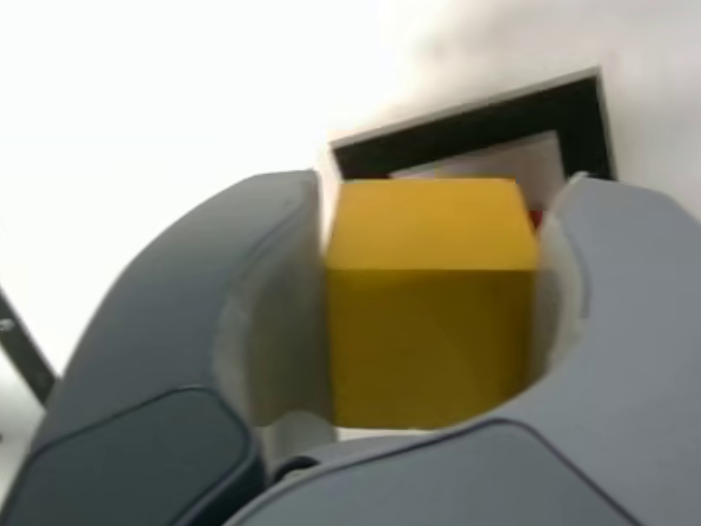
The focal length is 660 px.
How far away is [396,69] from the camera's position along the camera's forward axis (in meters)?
0.23

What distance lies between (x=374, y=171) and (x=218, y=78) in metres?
0.07

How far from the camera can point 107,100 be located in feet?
0.80

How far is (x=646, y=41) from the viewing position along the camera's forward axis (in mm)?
216

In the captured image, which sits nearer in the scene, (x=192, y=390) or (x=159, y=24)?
(x=192, y=390)

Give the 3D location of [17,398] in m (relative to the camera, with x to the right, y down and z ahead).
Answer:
(-0.170, 0.069, 0.330)

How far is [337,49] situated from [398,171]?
0.165 feet

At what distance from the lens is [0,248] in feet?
0.93

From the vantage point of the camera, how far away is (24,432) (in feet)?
1.12

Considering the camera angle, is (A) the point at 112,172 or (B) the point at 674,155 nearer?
(B) the point at 674,155

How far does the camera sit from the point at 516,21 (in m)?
0.22

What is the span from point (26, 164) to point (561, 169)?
0.692 ft

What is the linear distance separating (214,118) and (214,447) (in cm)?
19.4

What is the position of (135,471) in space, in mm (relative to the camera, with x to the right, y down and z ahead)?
(-22, 21, 67)

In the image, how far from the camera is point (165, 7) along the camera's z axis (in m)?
0.23

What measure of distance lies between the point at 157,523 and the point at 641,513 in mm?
43

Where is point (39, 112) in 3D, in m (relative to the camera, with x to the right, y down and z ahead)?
(-0.122, -0.059, 0.250)

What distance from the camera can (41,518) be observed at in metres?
0.06

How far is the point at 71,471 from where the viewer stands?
68 millimetres

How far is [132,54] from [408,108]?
0.338 ft

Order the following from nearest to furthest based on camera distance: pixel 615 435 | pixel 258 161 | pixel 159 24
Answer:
pixel 615 435 < pixel 159 24 < pixel 258 161

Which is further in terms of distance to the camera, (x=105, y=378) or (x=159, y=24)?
(x=159, y=24)

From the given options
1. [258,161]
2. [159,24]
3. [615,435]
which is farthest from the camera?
[258,161]
